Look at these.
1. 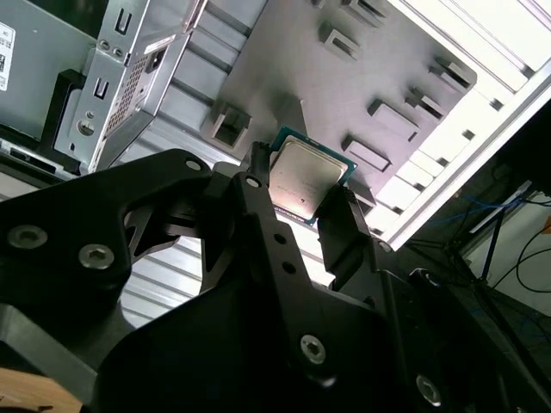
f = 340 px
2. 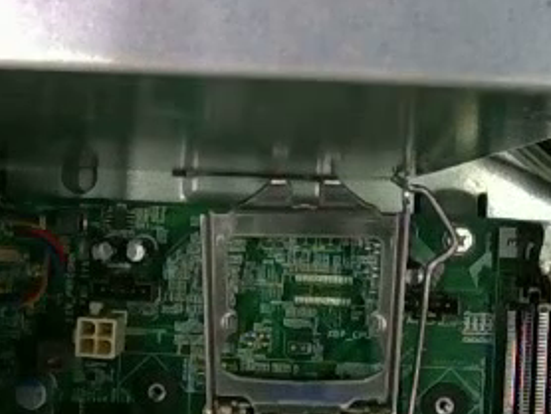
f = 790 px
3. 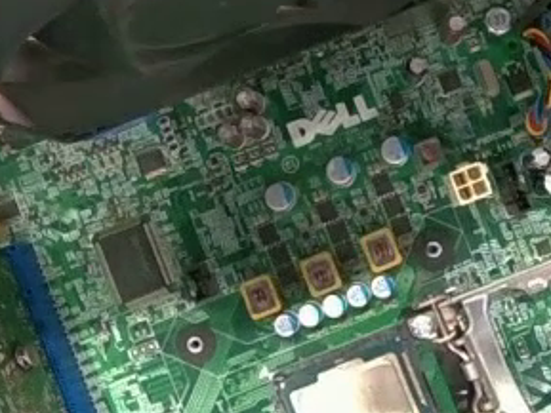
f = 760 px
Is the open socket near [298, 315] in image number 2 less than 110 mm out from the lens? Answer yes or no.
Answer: no
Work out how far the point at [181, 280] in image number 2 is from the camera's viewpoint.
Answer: 206 mm
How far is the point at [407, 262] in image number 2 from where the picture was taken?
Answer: 183 mm
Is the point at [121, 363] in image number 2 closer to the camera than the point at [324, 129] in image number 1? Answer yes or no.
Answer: yes
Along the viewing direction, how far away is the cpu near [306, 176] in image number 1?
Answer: 153 mm
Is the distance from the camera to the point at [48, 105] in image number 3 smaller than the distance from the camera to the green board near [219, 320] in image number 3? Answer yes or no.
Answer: yes
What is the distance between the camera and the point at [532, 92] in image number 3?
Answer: 217 mm
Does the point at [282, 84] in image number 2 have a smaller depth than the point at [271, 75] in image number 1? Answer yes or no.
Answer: yes
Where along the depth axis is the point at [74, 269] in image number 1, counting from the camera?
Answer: 62 mm
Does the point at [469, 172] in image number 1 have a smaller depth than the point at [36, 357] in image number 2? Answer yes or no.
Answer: no
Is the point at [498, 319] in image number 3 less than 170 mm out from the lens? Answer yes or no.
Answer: no
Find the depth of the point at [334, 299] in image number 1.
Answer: 85 mm
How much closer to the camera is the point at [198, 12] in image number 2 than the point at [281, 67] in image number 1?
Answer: 273 mm
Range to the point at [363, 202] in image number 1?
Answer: 379 mm
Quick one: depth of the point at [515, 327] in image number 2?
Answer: 203 mm
